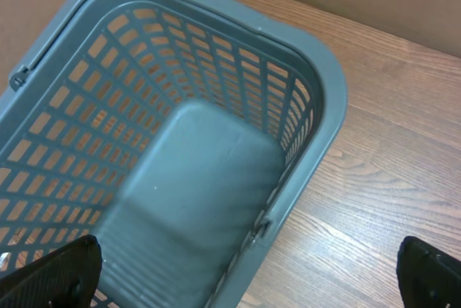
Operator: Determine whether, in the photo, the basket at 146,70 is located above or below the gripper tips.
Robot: Above.
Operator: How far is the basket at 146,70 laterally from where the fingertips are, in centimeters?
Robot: Left: 14 centimeters.
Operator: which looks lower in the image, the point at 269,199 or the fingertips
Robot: The fingertips.
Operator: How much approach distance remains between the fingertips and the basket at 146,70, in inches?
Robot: 13 inches.
